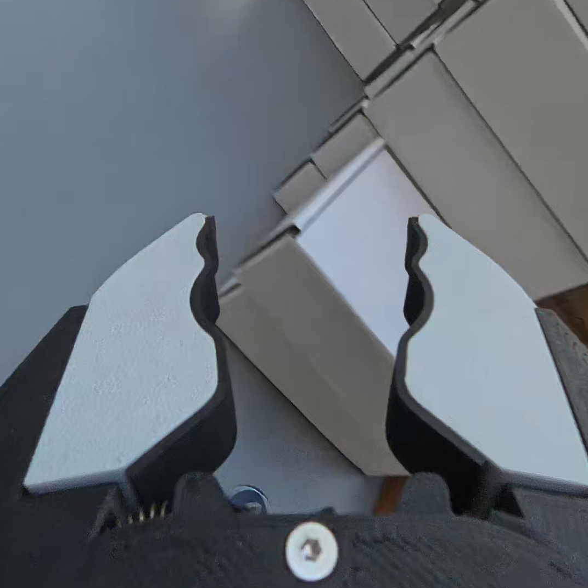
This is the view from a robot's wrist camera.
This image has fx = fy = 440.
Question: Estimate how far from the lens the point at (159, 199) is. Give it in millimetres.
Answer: 279 mm

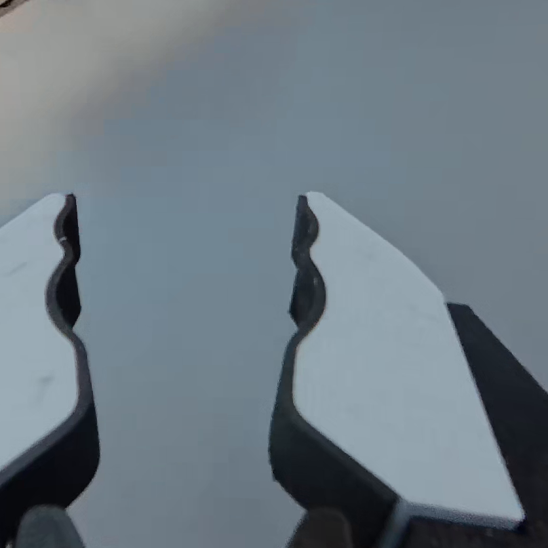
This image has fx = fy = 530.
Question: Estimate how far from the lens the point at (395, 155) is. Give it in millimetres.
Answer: 268 mm

